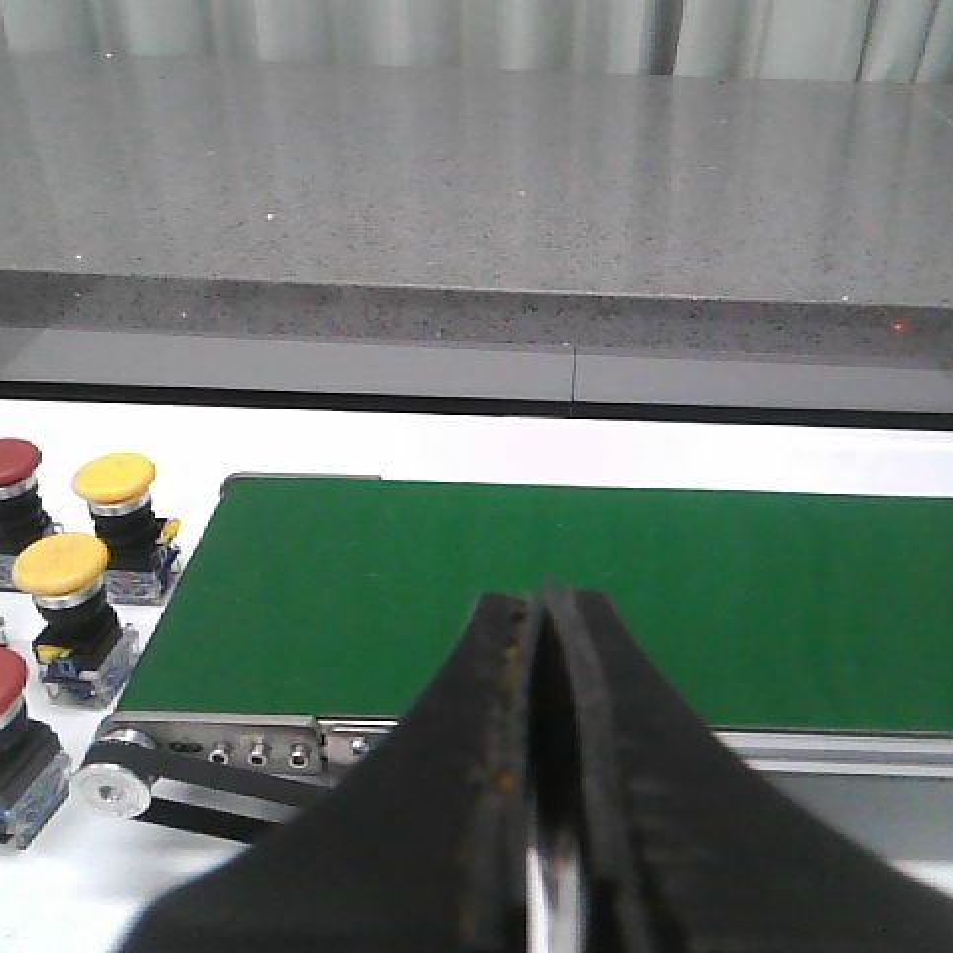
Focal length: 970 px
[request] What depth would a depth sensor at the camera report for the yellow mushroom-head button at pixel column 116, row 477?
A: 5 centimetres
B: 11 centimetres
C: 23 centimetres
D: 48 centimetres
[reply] D
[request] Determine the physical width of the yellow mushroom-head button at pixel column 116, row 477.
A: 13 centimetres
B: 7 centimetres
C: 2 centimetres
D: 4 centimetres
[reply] D
